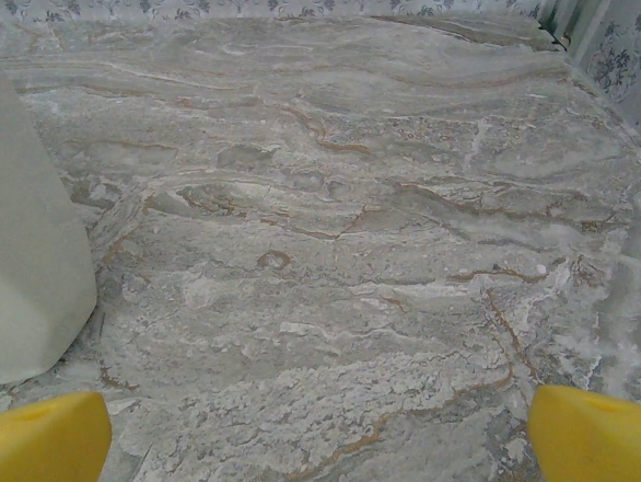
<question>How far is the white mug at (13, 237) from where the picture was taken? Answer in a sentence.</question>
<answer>From the viewpoint of this photo, the white mug at (13, 237) is 114 millimetres away.</answer>
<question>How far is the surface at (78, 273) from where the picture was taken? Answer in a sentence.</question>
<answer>From the viewpoint of this photo, the surface at (78, 273) is 148 millimetres away.</answer>
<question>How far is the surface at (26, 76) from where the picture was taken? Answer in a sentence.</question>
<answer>From the viewpoint of this photo, the surface at (26, 76) is 296 millimetres away.</answer>
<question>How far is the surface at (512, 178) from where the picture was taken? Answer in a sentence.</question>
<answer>From the viewpoint of this photo, the surface at (512, 178) is 239 millimetres away.</answer>
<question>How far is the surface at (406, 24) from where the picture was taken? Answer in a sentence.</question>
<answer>From the viewpoint of this photo, the surface at (406, 24) is 366 millimetres away.</answer>
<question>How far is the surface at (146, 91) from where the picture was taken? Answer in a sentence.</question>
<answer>From the viewpoint of this photo, the surface at (146, 91) is 287 millimetres away.</answer>
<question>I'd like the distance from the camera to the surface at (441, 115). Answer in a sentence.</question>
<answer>The surface at (441, 115) appears at a camera distance of 277 millimetres.</answer>
